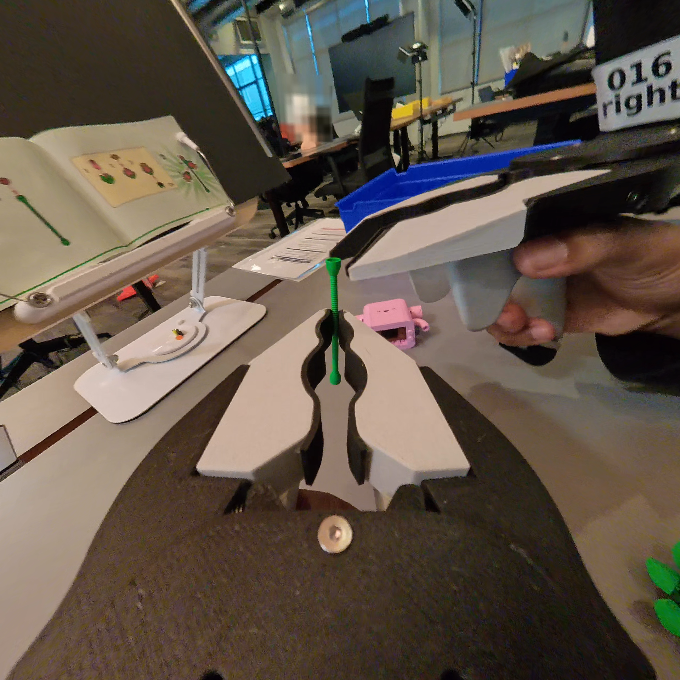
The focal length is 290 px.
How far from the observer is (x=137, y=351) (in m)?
0.392

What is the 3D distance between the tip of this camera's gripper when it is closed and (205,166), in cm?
29.6

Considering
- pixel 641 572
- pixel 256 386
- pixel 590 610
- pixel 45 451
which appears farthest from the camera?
pixel 45 451

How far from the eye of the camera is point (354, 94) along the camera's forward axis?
2912 mm

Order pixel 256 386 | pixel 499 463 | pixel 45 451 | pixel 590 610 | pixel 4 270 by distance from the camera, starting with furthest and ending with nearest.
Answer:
pixel 45 451
pixel 4 270
pixel 256 386
pixel 499 463
pixel 590 610

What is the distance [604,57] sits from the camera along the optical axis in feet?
0.436

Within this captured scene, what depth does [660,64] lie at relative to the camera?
0.119m

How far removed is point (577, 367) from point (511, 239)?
191 mm

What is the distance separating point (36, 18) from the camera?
0.782 ft

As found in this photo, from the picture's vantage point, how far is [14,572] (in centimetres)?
19.8

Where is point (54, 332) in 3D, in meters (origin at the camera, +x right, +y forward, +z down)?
(-2.325, 2.325, -0.065)

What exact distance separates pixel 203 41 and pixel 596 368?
550 millimetres

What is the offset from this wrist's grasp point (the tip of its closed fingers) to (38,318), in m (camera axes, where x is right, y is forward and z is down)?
(-0.221, 0.057, -0.001)

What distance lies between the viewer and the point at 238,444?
2.74 inches

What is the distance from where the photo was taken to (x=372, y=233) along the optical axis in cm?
13.5

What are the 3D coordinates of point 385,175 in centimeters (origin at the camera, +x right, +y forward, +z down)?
(8.0, 50.4, -29.0)

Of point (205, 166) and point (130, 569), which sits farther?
point (205, 166)

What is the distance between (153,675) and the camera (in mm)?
37

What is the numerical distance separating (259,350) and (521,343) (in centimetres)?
26.9

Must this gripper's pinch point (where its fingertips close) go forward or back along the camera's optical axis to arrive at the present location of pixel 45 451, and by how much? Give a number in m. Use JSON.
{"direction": "forward", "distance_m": 0.131}

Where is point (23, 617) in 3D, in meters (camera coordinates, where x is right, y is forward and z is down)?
(-0.194, 0.175, 0.170)

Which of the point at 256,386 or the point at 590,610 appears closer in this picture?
the point at 590,610

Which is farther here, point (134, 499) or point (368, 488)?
point (368, 488)

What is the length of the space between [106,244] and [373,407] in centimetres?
28.3

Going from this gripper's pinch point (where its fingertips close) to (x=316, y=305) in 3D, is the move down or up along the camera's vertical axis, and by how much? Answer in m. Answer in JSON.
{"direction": "up", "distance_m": 0.034}

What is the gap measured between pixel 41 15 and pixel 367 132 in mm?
1999

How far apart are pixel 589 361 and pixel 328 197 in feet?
14.414
